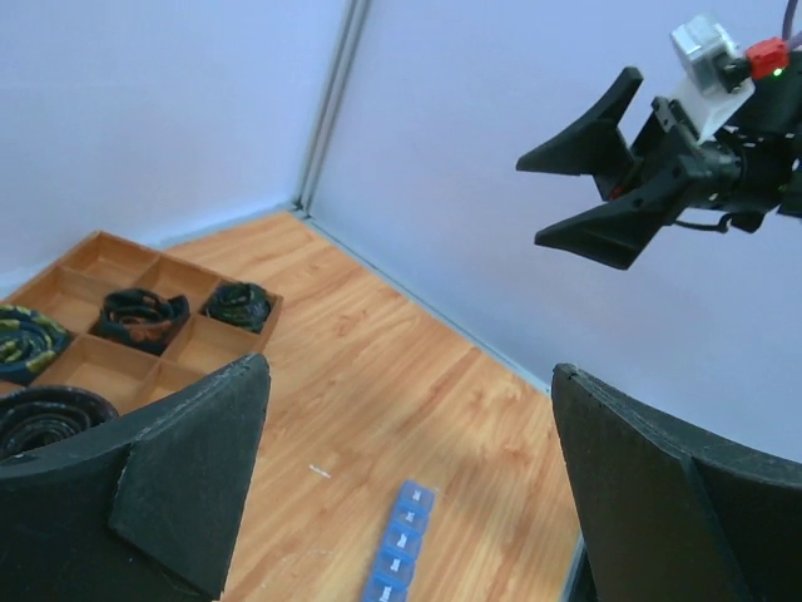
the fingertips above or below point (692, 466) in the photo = Above.
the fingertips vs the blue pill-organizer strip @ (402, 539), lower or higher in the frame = Higher.
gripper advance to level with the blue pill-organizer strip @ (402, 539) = 5.6 centimetres.
